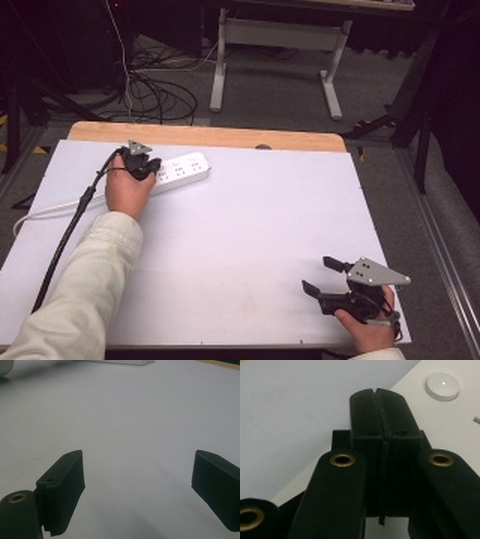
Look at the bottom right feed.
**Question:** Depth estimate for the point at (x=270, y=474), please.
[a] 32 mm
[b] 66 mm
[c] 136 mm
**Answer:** c

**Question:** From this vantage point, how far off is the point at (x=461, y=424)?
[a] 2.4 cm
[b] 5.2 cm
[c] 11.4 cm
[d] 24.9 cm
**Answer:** c

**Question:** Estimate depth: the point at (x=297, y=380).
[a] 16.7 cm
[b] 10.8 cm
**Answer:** a

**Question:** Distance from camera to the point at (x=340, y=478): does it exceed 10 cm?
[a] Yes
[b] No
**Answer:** b

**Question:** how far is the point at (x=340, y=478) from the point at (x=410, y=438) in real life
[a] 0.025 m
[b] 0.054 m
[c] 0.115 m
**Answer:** a

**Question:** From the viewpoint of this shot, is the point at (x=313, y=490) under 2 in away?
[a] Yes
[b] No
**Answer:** b

